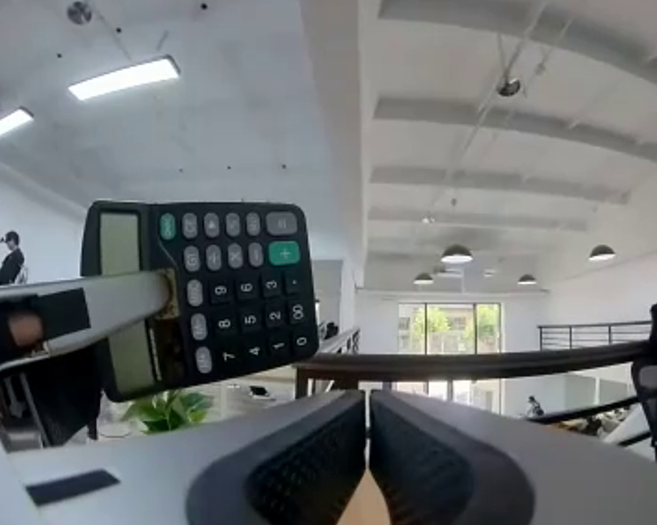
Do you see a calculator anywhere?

yes

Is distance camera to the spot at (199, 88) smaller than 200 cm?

no

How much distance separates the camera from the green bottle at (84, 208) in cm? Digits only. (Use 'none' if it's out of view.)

none

